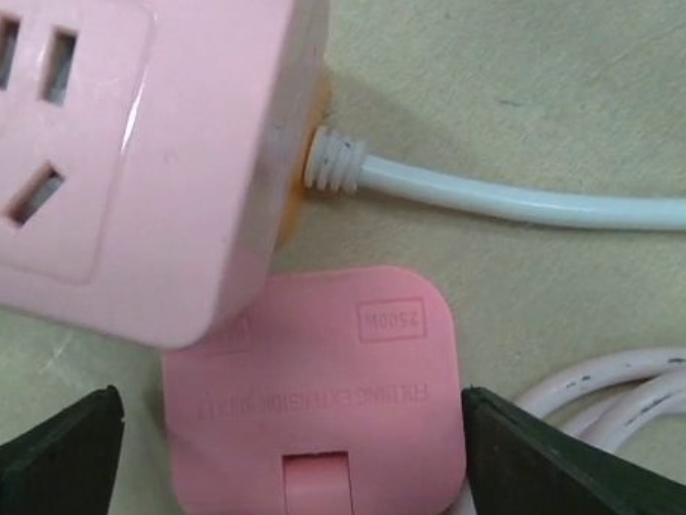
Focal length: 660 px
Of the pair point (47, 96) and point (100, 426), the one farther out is point (100, 426).
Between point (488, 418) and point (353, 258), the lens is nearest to point (488, 418).
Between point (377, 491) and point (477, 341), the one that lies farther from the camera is point (477, 341).
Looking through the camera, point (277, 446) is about one hundred thirty-five millimetres away.
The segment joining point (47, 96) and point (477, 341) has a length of one hundred seventeen millimetres.
